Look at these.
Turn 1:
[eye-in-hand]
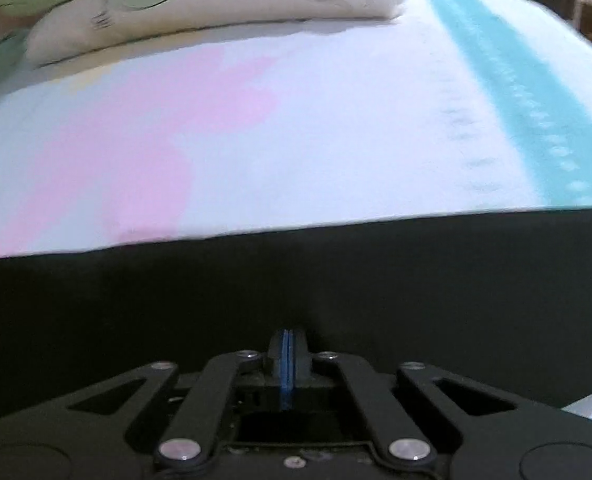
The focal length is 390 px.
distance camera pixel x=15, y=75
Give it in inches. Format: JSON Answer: {"answer_in": 21.5}
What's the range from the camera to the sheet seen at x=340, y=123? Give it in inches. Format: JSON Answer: {"answer_in": 11.5}
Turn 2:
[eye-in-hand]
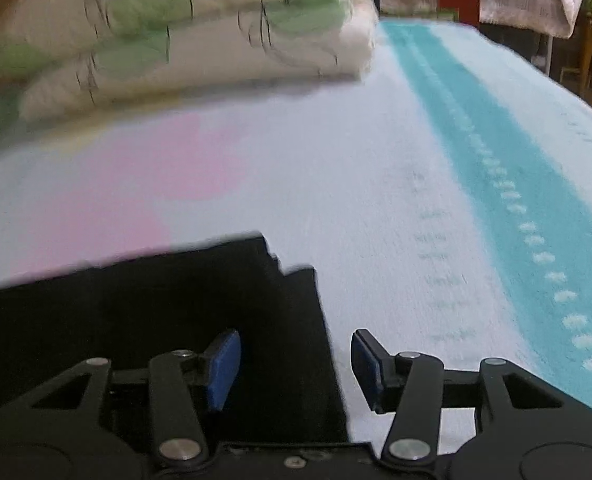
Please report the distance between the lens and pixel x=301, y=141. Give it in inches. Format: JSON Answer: {"answer_in": 14.8}
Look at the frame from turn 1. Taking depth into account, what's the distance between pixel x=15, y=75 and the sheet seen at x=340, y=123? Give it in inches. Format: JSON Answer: {"answer_in": 25.0}
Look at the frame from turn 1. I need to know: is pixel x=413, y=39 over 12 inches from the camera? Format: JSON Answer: {"answer": true}
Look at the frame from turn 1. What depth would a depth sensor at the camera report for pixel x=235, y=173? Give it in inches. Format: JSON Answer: {"answer_in": 10.3}
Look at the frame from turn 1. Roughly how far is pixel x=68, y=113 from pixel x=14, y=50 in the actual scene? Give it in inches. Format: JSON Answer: {"answer_in": 25.3}
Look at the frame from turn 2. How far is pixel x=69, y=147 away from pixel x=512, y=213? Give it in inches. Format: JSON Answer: {"answer_in": 20.6}
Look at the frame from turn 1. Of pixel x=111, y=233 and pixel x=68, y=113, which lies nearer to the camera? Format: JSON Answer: {"answer": "pixel x=111, y=233"}
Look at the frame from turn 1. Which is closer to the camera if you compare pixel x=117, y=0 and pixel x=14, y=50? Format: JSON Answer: {"answer": "pixel x=117, y=0"}
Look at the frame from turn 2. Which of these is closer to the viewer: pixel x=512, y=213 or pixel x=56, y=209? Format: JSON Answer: {"answer": "pixel x=512, y=213"}
